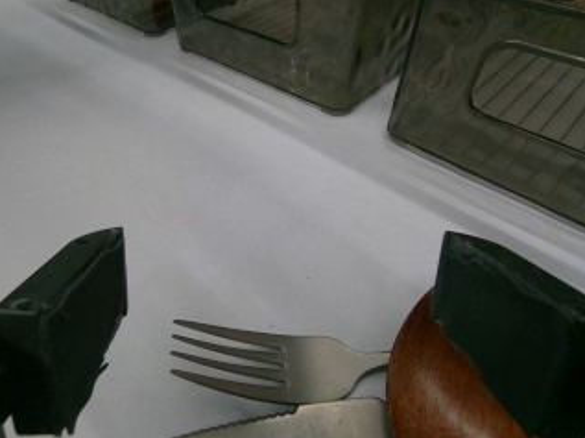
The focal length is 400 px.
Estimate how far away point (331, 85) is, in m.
0.220
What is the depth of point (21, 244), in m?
0.182
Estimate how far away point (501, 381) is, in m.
0.070
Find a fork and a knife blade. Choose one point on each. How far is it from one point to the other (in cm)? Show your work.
Fork: pixel (314, 370), depth ≈ 13.3 cm
Knife blade: pixel (349, 420), depth ≈ 12.2 cm
Gap across the image ≈ 1.4 cm
Depth gap = 13.3 - 12.2 = 1.1 cm
Distance = √(gap across the image² + depth gap²) = √(1.4² + 1.1²) = 1.8 cm
